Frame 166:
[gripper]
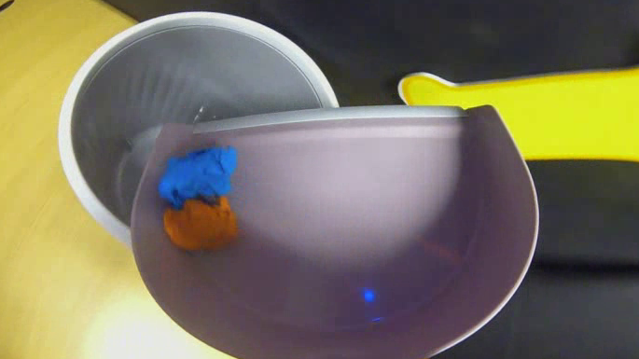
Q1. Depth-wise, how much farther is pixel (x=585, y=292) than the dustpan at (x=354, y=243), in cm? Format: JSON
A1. {"estimate_cm": 18.6}

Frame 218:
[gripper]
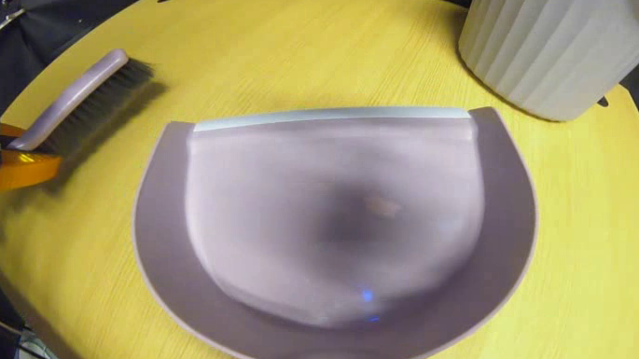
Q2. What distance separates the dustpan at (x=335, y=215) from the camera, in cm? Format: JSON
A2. {"estimate_cm": 17.1}

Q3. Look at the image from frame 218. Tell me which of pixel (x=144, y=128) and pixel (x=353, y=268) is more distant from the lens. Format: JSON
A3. {"estimate": "pixel (x=144, y=128)"}

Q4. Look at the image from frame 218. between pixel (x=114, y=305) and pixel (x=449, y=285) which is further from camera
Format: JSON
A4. {"estimate": "pixel (x=114, y=305)"}

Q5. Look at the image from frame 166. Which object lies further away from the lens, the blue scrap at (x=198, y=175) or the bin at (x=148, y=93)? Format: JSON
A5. {"estimate": "bin"}

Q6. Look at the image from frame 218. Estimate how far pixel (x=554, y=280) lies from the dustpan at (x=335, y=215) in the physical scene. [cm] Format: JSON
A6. {"estimate_cm": 17.7}

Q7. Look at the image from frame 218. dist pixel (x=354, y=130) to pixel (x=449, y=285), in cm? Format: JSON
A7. {"estimate_cm": 11.6}

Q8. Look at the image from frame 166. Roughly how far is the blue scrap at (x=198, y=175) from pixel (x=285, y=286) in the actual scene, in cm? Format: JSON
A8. {"estimate_cm": 8.5}

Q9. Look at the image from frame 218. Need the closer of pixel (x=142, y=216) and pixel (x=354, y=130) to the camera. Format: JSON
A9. {"estimate": "pixel (x=142, y=216)"}

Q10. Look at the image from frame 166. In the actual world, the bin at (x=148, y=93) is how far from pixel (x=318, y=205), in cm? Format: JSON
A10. {"estimate_cm": 22.3}

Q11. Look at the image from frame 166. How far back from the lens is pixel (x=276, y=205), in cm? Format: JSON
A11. {"estimate_cm": 17.6}

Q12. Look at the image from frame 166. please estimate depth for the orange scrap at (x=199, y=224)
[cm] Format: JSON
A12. {"estimate_cm": 15.4}

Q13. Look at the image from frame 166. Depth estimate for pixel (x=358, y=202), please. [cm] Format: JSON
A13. {"estimate_cm": 17.1}

